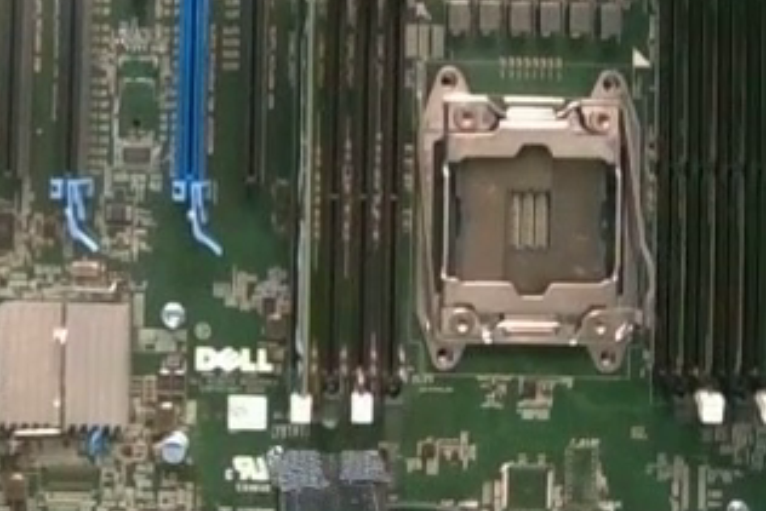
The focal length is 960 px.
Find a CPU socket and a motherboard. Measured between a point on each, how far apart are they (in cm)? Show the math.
CPU socket: pixel (532, 243), depth: about 32.6 cm
Motherboard: pixel (333, 122), depth: about 32.8 cm
Offset in the image plane: about 8.0 cm
Depth offset = 32.8 - 32.6 = 0.2 cm
Distance = sqrt(offset in the image plane^2 + depth offset^2) = sqrt(8.0^2 + 0.2^2) = 8.0 cm
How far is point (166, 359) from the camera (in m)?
0.328
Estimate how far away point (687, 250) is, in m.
0.326
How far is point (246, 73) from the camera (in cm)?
32.9
